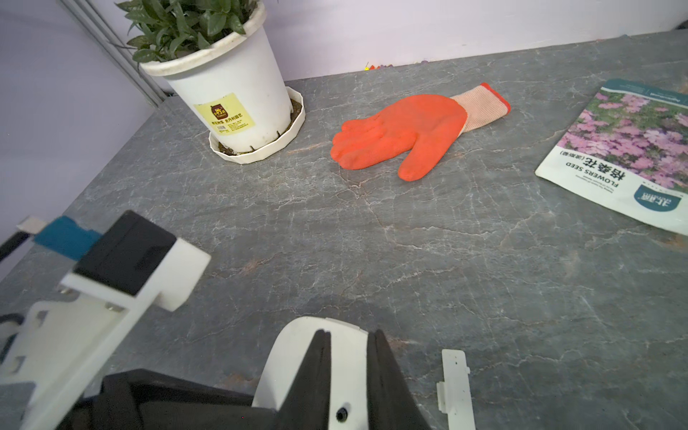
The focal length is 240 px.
- What's the z-distance of the spot at pixel 332,124 from the camera?
a) 17.0 centimeters
b) 37.8 centimeters
c) 25.4 centimeters
- b) 37.8 centimeters
- is the spot at pixel 128,242 nearer to camera compared to the spot at pixel 86,101
a) No
b) Yes
- b) Yes
- what depth is the spot at pixel 534,230 at
a) 91.2 centimeters
b) 10.9 centimeters
c) 44.9 centimeters
d) 22.1 centimeters
- d) 22.1 centimeters
- If you measured straight from the spot at pixel 611,228 to the spot at pixel 332,124 with a ruler, what would you get?
a) 33.4 centimeters
b) 50.6 centimeters
- a) 33.4 centimeters
